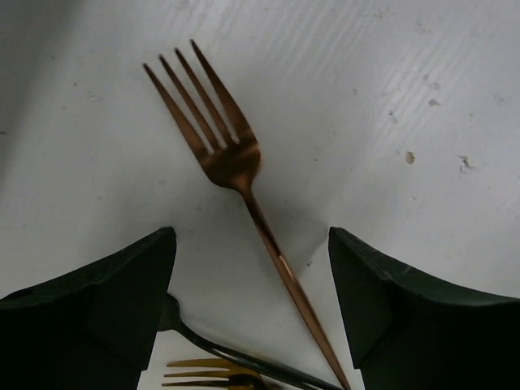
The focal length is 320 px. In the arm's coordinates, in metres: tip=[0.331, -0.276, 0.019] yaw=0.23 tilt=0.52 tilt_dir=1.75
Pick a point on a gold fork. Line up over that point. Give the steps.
Gold fork: at (230, 162)
Going straight down, the gripper lands at: (249, 230)
Offset right in the picture ≈ -0.008 m
Offset up in the picture ≈ 0.035 m
Picture right, in the arm's axes = (cos(yaw), sin(yaw)) = (cos(0.23), sin(0.23)) = (0.974, 0.228)
Picture up, in the arm's axes = (-sin(yaw), cos(yaw)) = (-0.228, 0.974)
Move = offset right × picture right + offset up × picture up = -0.008 × (0.974, 0.228) + 0.035 × (-0.228, 0.974) = (-0.016, 0.032) m
Target = tip + move = (0.331, -0.276) + (-0.016, 0.032) = (0.315, -0.244) m
Length of the move = √((-0.016)² + 0.032²) = 0.036 m
Lined up before the move (within 0.02 m)? 0.036 ≥ 0.02, so no
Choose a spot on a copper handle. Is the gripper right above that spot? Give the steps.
Copper handle: at (296, 292)
Going straight down, the gripper lands at: (249, 230)
Offset right in the picture ≈ 0.024 m
Offset up in the picture ≈ -0.037 m
Picture right, in the arm's axes = (cos(yaw), sin(yaw)) = (cos(0.23), sin(0.23)) = (0.974, 0.228)
Picture up, in the arm's axes = (-sin(yaw), cos(yaw)) = (-0.228, 0.974)
Move = offset right × picture right + offset up × picture up = 0.024 × (0.974, 0.228) + (-0.037) × (-0.228, 0.974) = (0.032, -0.031) m
Target = tip + move = (0.331, -0.276) + (0.032, -0.031) = (0.363, -0.307) m
Length of the move = √(0.032² + (-0.031)²) = 0.045 m
Lined up (within 0.02 m)? 0.045 ≥ 0.02, so no
